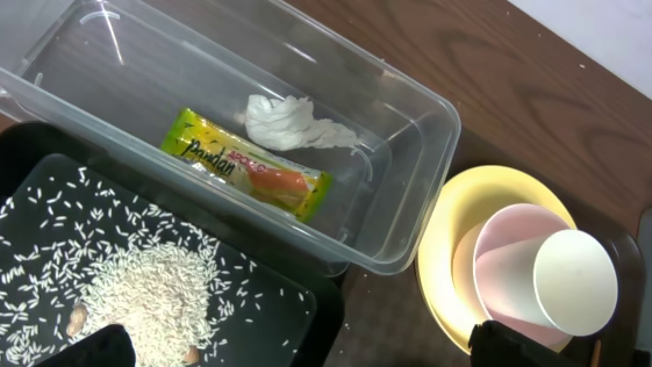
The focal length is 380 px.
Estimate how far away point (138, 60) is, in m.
0.320
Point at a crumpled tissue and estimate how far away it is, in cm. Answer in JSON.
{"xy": [291, 122], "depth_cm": 30.4}
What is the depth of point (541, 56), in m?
0.436
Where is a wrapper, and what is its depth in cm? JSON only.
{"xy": [244, 165], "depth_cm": 30.8}
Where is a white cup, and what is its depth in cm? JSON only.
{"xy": [573, 279], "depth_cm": 28.2}
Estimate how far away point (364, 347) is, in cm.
31.9
